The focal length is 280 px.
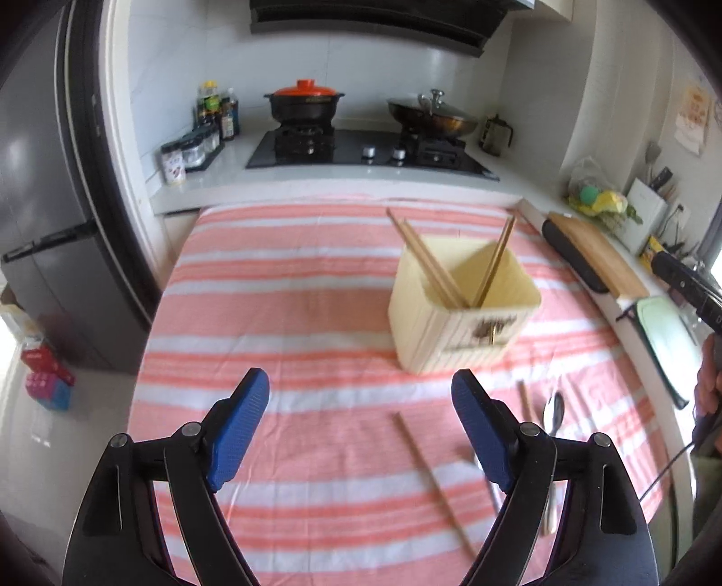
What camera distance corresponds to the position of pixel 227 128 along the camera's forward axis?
0.804 m

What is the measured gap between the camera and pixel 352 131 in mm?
930

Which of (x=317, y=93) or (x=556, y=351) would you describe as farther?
(x=317, y=93)

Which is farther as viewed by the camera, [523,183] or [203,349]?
[523,183]

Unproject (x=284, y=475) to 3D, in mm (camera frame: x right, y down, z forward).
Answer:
(-77, 187, 244)

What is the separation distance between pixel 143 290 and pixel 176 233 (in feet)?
0.669

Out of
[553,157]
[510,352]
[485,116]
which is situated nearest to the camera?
[510,352]

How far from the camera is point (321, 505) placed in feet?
0.741

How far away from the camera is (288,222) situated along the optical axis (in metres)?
0.550

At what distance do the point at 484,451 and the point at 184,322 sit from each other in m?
0.413

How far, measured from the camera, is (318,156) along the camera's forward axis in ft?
2.272

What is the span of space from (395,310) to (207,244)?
0.386 meters

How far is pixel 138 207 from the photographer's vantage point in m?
0.477

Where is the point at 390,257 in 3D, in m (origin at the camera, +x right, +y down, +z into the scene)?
(0.058, -0.074, 0.500)

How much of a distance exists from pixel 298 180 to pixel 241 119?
641 mm

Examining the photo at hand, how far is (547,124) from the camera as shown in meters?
0.709

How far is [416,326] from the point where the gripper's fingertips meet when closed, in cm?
18.0

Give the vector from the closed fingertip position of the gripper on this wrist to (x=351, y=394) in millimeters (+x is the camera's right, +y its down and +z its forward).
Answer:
(-8, 79, 189)

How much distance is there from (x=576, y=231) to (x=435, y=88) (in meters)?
0.832

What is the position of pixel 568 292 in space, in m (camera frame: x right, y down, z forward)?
(0.470, -0.013, 0.496)

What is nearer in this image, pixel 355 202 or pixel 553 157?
pixel 355 202

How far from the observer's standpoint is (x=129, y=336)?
2.514 feet

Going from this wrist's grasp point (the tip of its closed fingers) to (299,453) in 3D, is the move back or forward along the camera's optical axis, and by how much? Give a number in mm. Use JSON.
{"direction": "forward", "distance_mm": 133}

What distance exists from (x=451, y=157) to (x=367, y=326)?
0.721 metres

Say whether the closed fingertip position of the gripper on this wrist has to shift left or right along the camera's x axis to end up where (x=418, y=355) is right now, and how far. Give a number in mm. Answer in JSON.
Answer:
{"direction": "right", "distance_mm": 70}

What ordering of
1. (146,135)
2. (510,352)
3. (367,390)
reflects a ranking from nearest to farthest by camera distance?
(367,390)
(510,352)
(146,135)

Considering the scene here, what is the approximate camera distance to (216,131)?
706 mm
